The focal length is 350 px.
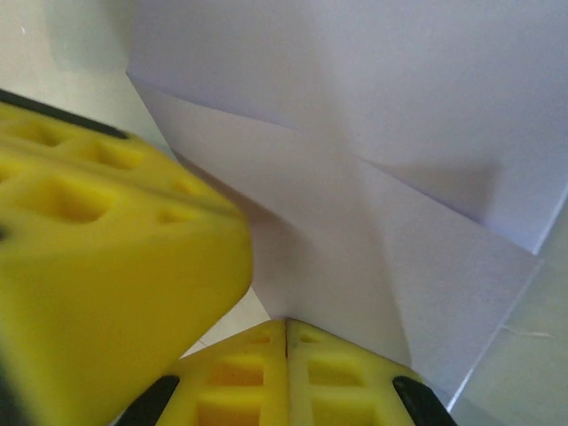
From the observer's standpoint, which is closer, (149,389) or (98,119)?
(149,389)

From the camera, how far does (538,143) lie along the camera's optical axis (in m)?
0.043

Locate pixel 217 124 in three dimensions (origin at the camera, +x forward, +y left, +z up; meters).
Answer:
(0.087, 0.016, 0.022)

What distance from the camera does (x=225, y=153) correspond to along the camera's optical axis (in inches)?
3.48

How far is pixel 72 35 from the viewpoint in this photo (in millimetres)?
136

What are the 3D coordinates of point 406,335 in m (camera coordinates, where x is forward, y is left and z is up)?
(0.067, -0.024, -0.024)

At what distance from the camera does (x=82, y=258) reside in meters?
0.042

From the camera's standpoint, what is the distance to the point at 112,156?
0.071 metres

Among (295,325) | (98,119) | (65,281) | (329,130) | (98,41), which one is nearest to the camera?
(65,281)

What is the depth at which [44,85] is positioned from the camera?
182 mm

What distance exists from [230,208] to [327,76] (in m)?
0.029

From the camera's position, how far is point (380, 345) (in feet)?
0.237

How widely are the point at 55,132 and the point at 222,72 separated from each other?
0.037 meters

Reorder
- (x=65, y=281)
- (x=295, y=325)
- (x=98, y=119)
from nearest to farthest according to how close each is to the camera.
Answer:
(x=65, y=281)
(x=295, y=325)
(x=98, y=119)

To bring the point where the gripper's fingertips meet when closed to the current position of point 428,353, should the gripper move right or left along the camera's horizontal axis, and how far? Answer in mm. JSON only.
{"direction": "right", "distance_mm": 26}

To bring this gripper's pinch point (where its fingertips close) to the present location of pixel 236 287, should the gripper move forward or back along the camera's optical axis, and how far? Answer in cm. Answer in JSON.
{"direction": "back", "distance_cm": 2.9}

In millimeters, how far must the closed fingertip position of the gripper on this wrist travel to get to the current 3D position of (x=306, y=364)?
25

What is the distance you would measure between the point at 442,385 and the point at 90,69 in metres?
0.152

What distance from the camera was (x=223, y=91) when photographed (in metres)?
0.082

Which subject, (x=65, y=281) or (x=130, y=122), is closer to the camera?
(x=65, y=281)

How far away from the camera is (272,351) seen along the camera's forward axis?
7.3 centimetres

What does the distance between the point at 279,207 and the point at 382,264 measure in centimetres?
2.7

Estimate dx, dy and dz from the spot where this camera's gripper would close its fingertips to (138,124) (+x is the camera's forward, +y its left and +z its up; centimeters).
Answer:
(2.5, 5.0, 6.4)

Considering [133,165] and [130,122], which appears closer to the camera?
[133,165]

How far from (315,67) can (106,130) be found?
0.153 feet

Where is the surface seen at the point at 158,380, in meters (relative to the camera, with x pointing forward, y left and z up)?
(0.063, 0.022, -0.030)
